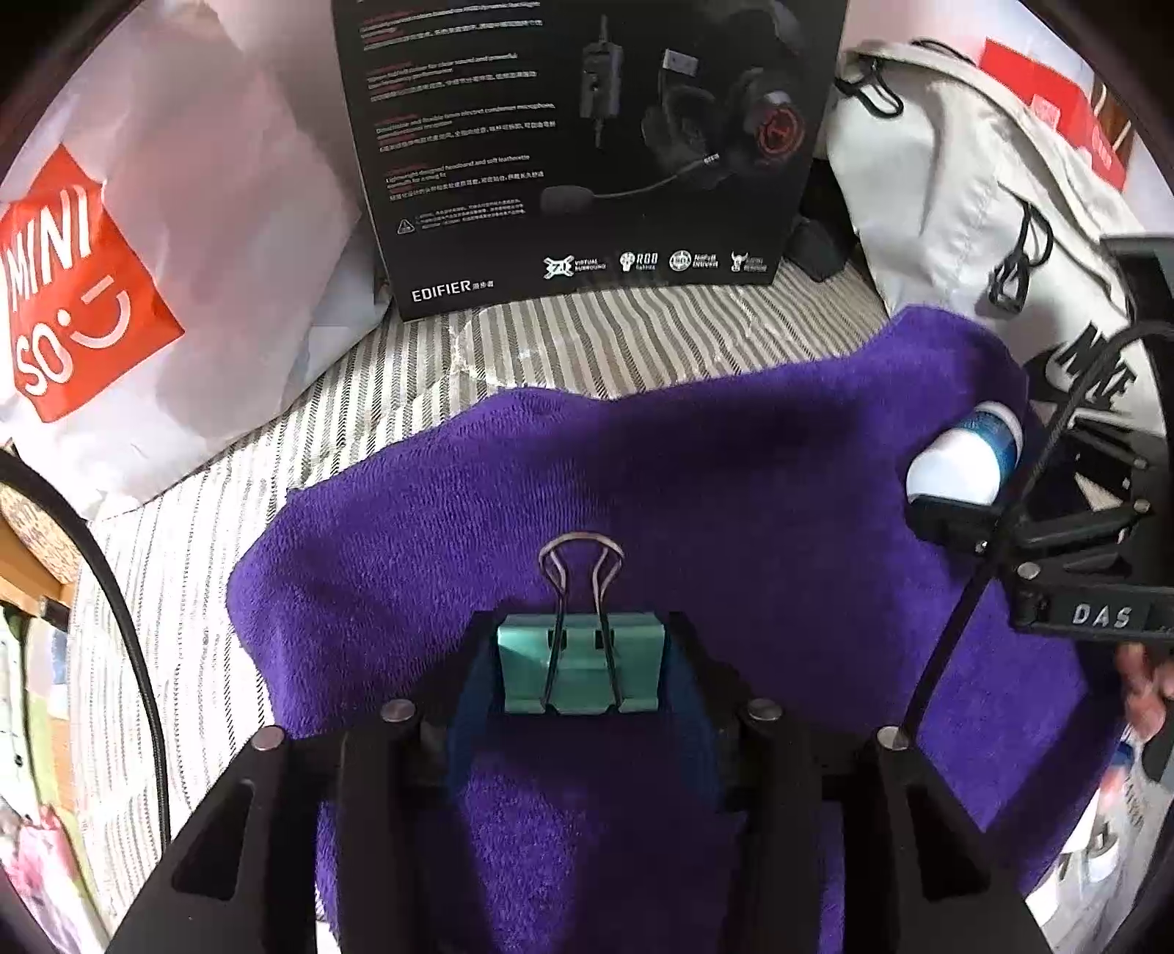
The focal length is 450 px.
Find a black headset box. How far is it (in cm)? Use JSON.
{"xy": [540, 147], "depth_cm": 13.8}
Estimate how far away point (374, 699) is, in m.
0.102
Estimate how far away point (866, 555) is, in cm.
13.7
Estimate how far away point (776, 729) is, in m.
0.065
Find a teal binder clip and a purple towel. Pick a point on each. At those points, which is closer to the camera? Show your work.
Teal binder clip: at (580, 664), depth ≈ 10.6 cm
Purple towel: at (752, 498), depth ≈ 14.5 cm
Compare the depths: 10.6 < 14.5
Closer: teal binder clip
